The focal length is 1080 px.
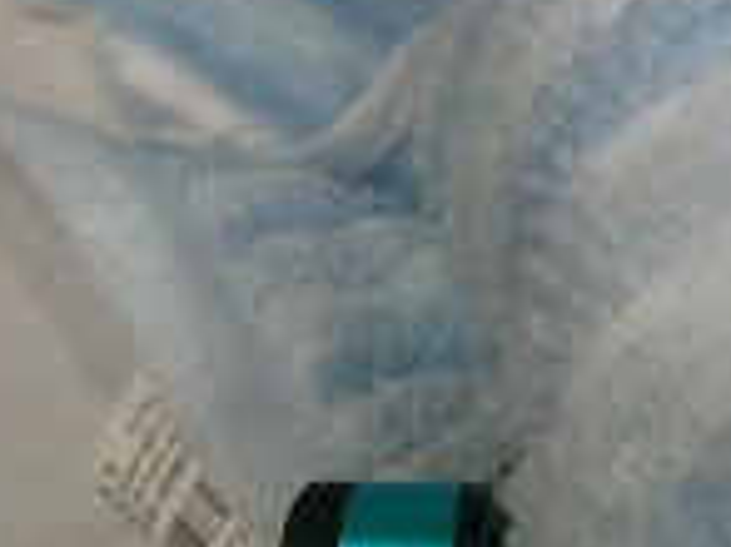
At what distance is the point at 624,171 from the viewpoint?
0.300ft

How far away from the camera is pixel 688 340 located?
83 millimetres

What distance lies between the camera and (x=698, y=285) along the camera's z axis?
0.085m

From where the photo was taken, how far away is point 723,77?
0.091m

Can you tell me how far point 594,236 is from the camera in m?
0.091

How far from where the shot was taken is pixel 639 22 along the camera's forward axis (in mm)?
94

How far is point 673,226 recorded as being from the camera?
0.290 ft

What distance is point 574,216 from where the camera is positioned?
0.093m

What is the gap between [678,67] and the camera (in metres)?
0.092
